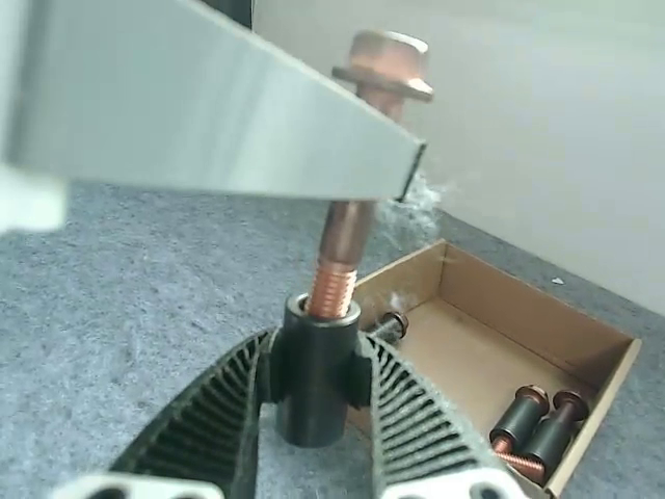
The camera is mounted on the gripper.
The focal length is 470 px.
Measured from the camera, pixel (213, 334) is 32.0 cm away.
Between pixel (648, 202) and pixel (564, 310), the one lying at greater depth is pixel (648, 202).
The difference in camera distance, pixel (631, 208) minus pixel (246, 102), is 35.4 cm.
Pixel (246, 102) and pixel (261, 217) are 42.2 cm apart.
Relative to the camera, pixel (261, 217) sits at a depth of 48.0 cm.
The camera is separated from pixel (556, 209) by 46.5 cm.
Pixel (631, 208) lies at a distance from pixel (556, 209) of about 6.5 cm.
